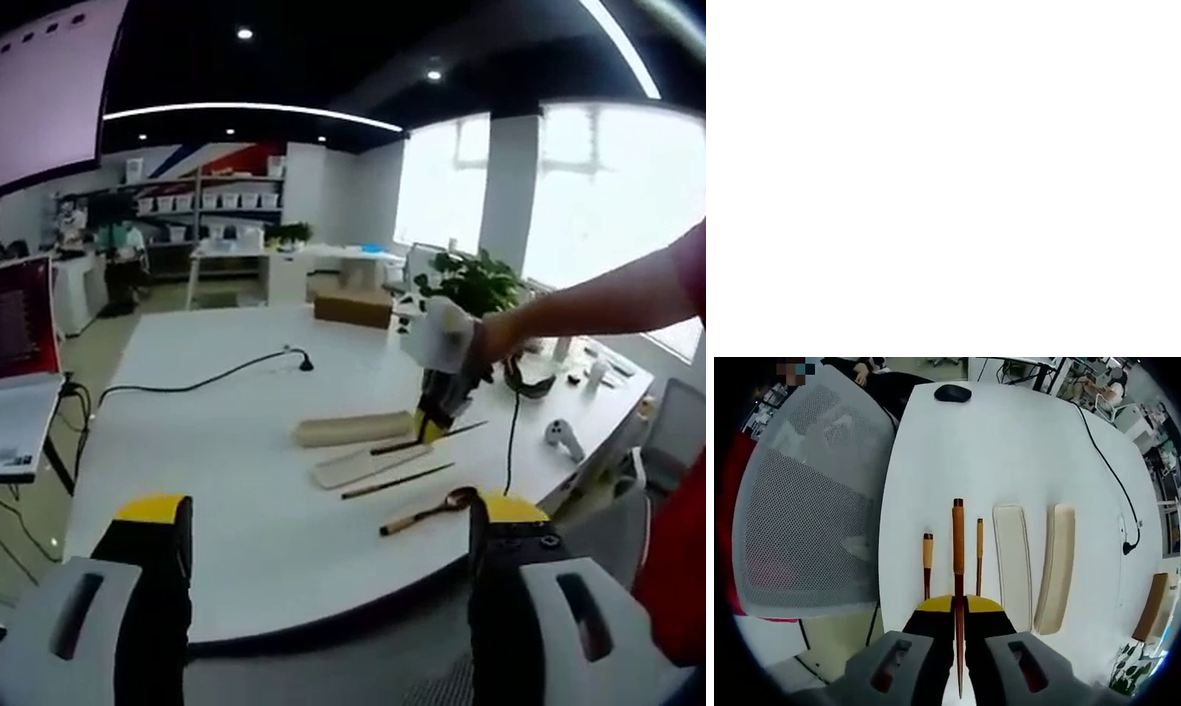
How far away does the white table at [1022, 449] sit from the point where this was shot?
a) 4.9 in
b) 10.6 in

b) 10.6 in

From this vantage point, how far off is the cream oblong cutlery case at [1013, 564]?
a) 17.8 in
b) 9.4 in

b) 9.4 in

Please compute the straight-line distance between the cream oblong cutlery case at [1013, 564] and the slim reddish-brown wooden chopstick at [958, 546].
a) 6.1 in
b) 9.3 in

a) 6.1 in

